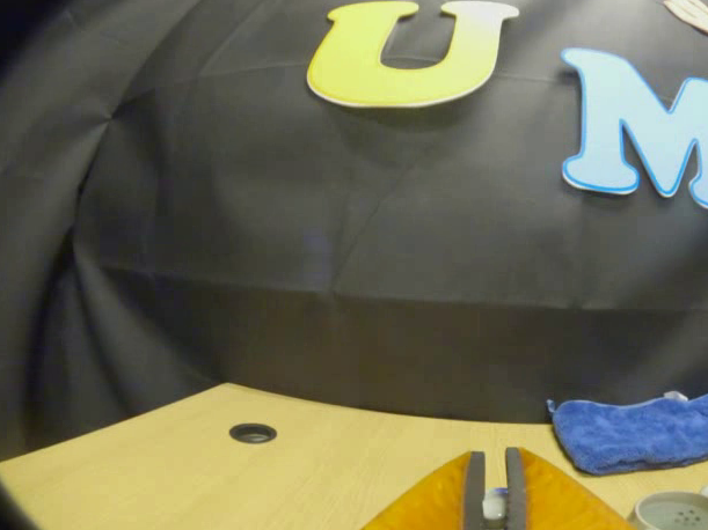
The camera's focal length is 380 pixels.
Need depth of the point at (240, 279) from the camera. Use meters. 0.541
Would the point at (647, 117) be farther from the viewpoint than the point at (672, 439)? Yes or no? Yes
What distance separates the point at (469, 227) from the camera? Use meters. 0.463
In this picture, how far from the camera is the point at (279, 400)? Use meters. 0.513
